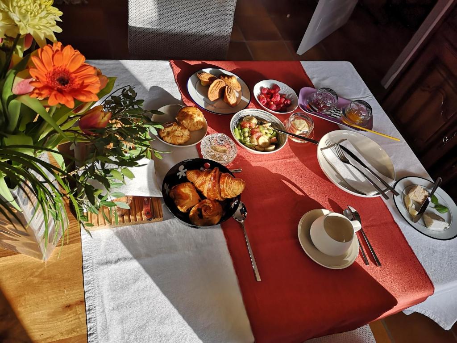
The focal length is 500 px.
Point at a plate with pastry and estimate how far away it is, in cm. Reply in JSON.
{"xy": [201, 192], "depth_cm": 124.0}
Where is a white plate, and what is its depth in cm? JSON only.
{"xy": [363, 151], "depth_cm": 148.5}
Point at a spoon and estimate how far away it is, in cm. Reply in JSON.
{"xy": [241, 219], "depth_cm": 124.8}
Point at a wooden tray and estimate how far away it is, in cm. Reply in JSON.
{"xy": [130, 216], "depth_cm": 118.2}
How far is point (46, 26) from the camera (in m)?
0.882
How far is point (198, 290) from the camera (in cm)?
113.9
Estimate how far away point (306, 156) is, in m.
1.445
